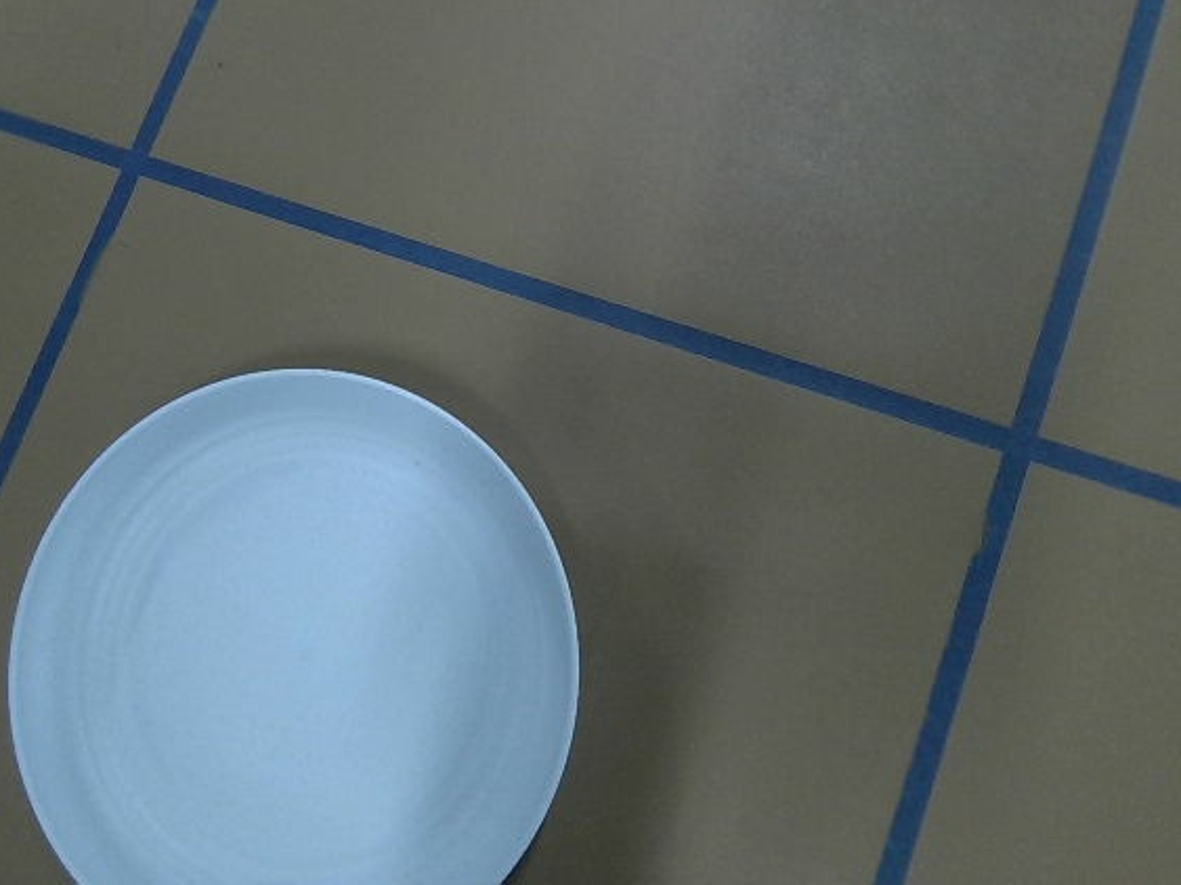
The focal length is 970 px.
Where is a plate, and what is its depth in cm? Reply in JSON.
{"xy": [296, 649], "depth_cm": 39.6}
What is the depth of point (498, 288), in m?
0.418
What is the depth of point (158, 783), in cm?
39.0
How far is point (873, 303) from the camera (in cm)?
39.4
